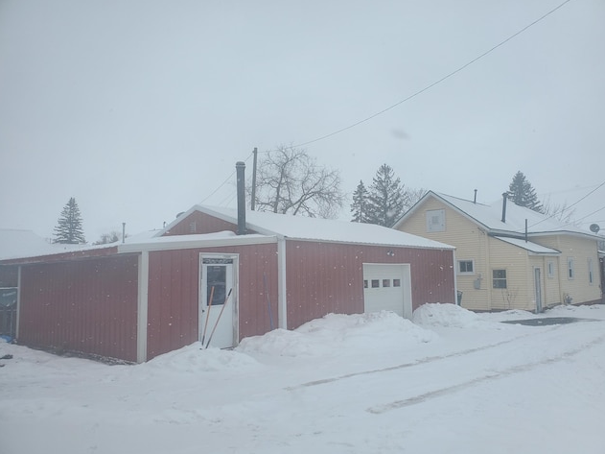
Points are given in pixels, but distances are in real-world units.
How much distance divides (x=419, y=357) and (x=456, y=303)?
10.8 m

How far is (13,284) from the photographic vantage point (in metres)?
20.5

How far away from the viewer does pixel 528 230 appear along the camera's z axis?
85.6 ft

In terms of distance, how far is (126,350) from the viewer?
979 cm

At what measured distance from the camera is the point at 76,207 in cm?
6795

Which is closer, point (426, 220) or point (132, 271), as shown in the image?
point (132, 271)

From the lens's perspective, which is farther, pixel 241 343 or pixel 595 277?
pixel 595 277

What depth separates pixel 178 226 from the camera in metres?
16.8

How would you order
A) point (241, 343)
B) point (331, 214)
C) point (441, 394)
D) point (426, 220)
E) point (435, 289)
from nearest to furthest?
point (441, 394) → point (241, 343) → point (435, 289) → point (426, 220) → point (331, 214)

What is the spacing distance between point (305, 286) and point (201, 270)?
141 inches

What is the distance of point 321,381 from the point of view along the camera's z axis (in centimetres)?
800

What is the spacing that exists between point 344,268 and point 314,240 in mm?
1755

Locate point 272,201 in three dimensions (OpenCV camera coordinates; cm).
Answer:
(-250, -218, 3939)

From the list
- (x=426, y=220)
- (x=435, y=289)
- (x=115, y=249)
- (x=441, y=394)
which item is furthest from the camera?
(x=426, y=220)

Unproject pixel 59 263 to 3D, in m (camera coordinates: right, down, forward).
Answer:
(-6.38, 0.96, 12.29)

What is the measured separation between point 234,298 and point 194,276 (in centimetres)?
136

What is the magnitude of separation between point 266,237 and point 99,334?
15.1 feet

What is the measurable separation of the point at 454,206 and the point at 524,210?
874 cm

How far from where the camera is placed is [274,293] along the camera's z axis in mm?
12542

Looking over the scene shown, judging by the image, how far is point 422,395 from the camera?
6.95m

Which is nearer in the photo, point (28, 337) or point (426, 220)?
point (28, 337)

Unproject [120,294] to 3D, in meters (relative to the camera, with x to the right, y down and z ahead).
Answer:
(-3.93, 1.45, 10.09)

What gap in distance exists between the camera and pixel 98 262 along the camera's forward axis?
35.6 feet
